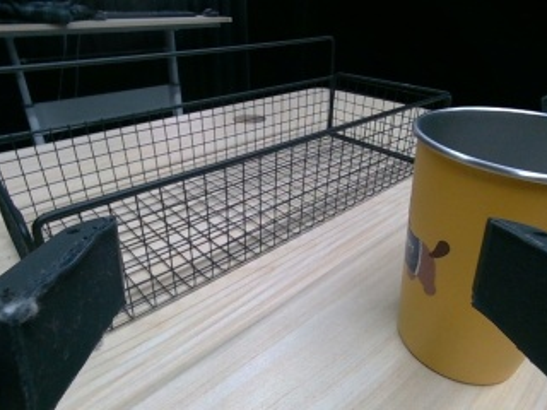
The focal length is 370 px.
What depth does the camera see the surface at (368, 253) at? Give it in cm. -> approx. 26.5 centimetres
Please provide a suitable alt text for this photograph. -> A robotic gripper's view of a tabletop holding a drinking vessel and a wire container.
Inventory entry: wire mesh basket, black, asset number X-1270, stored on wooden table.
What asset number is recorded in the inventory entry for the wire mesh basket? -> The recorded asset number is X-1270.
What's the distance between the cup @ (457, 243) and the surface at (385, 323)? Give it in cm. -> approx. 8.4 centimetres
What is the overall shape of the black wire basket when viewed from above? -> Rectangular
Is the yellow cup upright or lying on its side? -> Upright
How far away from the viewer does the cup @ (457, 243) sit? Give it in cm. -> approx. 14.3 centimetres
